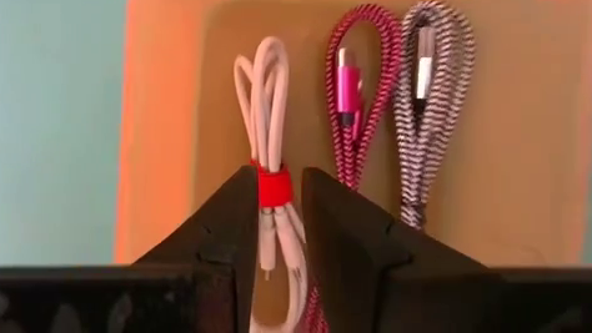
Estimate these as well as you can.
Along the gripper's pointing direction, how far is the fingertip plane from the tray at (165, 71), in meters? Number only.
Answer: 0.084
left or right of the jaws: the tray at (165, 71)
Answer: left
